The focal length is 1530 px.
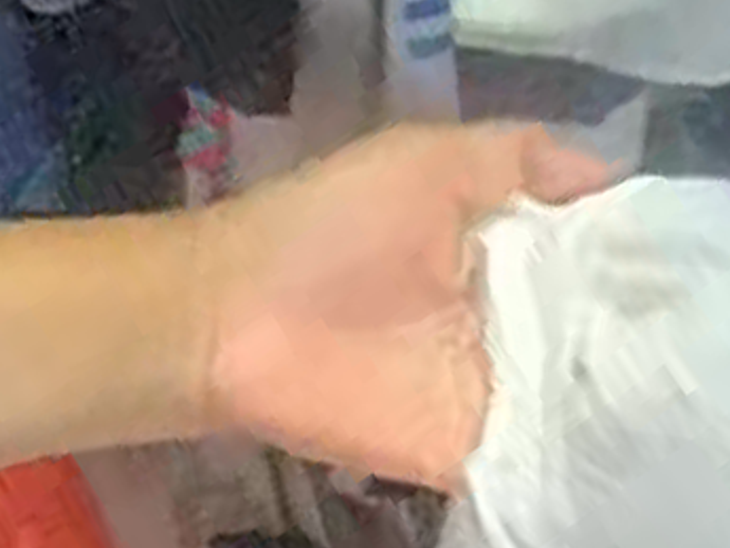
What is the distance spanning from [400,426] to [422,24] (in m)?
0.377

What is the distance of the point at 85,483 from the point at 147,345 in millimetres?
1078

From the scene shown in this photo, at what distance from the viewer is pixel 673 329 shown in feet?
1.244

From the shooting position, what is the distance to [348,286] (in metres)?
0.415

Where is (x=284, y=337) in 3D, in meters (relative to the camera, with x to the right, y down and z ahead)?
(-0.022, 0.017, 0.414)

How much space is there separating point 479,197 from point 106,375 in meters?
0.112

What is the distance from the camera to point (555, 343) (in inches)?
16.06

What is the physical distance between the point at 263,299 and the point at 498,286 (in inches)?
2.51

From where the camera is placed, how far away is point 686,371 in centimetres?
37.3

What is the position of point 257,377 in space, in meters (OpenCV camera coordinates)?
(-0.029, 0.028, 0.415)

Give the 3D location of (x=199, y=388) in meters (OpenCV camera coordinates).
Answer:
(-0.044, 0.031, 0.412)

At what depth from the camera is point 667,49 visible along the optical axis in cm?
80.0

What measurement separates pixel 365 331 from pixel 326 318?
0.037 feet

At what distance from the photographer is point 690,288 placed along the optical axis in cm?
37.9

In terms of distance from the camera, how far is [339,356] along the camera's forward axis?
41.9 centimetres

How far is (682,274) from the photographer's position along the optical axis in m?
0.382

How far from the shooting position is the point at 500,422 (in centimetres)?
41.8

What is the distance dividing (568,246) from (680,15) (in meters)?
0.410
